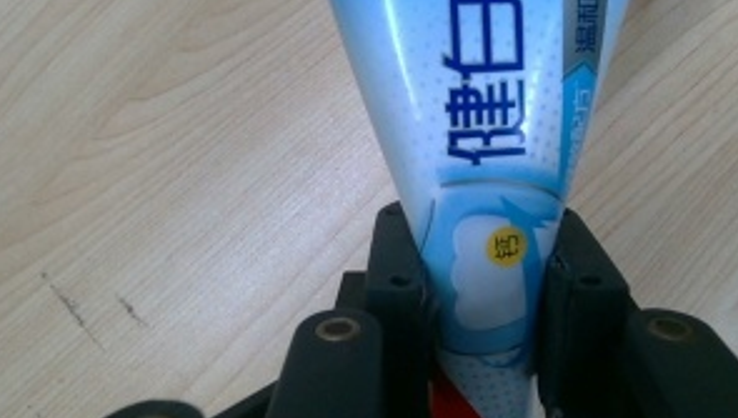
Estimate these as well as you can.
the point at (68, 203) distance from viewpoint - 245 mm.
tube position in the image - (489, 73)
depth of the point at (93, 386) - 243 mm.
